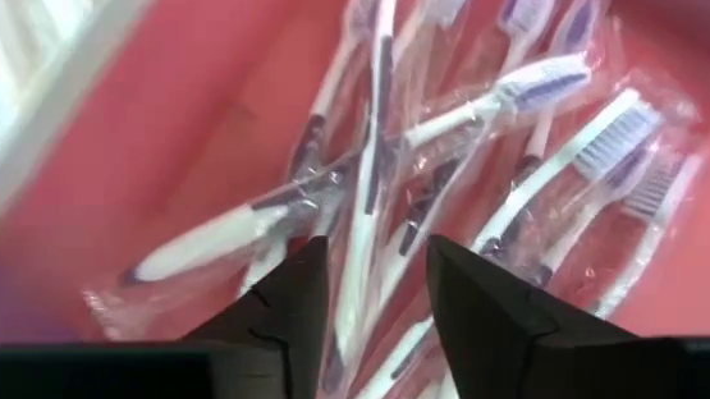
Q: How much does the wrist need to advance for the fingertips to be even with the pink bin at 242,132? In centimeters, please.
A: 7.0 centimeters
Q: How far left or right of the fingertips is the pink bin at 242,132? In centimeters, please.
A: 5.3 centimeters to the left
